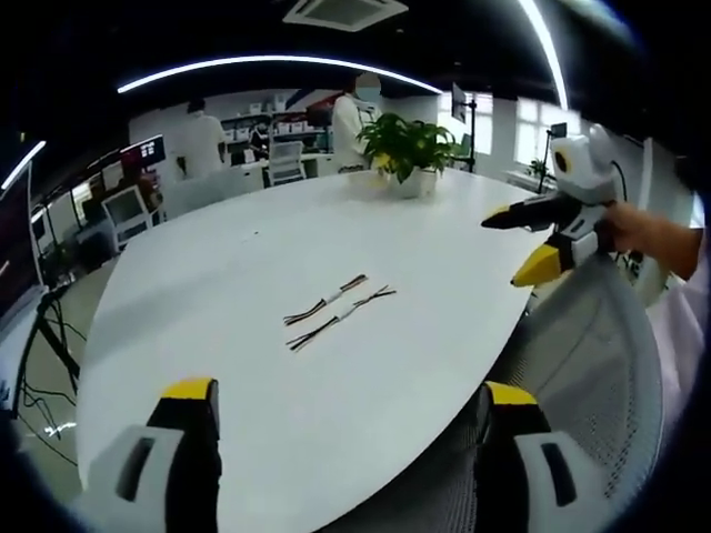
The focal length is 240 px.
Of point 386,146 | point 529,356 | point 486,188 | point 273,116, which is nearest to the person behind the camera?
point 529,356

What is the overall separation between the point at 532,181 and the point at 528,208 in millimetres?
3842

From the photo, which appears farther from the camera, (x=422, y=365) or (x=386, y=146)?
(x=386, y=146)

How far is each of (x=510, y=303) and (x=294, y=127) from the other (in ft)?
21.452

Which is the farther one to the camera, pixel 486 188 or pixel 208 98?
pixel 208 98

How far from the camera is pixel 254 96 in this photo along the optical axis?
4258 mm

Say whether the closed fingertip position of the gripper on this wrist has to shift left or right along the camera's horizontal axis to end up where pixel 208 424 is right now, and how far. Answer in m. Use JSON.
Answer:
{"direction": "left", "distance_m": 0.052}

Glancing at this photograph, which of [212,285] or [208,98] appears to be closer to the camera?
[212,285]

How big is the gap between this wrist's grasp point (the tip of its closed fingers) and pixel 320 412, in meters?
0.124

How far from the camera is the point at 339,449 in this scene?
0.567ft

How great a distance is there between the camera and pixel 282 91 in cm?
460.9

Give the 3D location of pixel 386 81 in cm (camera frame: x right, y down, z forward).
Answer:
(93.9, -555.6, 496.7)

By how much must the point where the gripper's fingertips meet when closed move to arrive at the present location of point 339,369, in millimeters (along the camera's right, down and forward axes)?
(-13, 57, 129)

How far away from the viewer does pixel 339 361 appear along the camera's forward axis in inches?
10.36

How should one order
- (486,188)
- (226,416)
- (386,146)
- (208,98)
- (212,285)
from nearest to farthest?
(226,416) → (212,285) → (386,146) → (486,188) → (208,98)

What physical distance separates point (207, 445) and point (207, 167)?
2.733m

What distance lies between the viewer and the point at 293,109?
16.457ft

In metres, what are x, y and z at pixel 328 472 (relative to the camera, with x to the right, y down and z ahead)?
(-0.022, 0.174, 0.152)

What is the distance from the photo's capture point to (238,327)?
1.011 ft

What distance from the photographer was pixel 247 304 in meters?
0.351

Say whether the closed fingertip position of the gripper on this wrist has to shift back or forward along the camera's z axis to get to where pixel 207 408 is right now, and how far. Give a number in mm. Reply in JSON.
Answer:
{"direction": "back", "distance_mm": 56}

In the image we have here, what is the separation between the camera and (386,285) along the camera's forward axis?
1.272 feet

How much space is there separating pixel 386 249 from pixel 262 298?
273 millimetres

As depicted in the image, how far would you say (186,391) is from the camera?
7.3 cm

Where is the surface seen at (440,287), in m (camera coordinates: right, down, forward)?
(0.148, 0.020, 0.380)

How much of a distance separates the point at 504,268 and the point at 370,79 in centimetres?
177.7

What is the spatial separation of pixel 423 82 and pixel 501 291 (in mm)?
6528
